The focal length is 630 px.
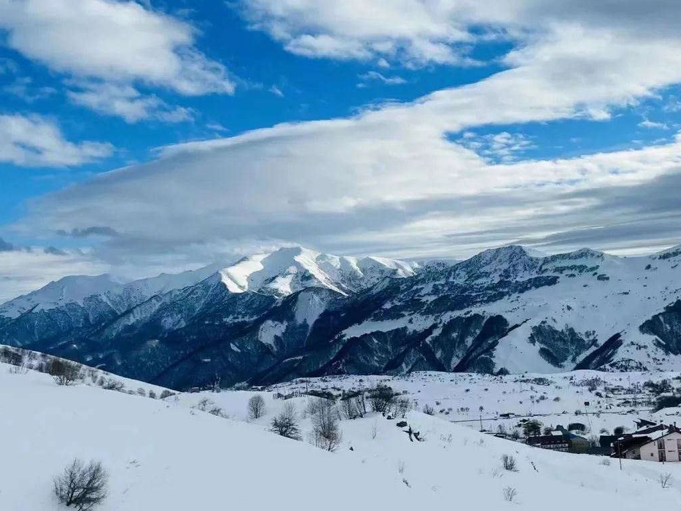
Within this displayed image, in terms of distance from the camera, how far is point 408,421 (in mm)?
45957

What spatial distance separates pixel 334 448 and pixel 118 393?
11534mm

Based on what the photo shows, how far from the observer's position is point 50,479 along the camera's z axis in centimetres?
1704

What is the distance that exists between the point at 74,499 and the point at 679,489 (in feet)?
120

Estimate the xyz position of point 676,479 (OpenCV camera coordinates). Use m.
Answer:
(22.60, 15.09, 42.28)

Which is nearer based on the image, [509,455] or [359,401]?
[509,455]

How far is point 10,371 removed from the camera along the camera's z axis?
102 ft

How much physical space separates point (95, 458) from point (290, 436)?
2003 centimetres

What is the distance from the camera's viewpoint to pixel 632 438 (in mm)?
72317

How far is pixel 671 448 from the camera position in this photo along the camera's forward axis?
67.1m

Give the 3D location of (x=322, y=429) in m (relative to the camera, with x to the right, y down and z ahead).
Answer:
(-1.08, 10.62, 38.49)

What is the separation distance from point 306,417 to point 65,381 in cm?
3089

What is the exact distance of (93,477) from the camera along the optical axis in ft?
54.7

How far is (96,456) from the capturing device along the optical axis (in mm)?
19616

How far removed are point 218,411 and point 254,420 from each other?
430 centimetres

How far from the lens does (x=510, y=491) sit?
29196 millimetres

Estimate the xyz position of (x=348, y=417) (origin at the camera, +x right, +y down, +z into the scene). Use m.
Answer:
(0.65, 13.55, 52.54)

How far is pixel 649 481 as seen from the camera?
39235mm

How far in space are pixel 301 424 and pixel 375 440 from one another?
46.3 ft
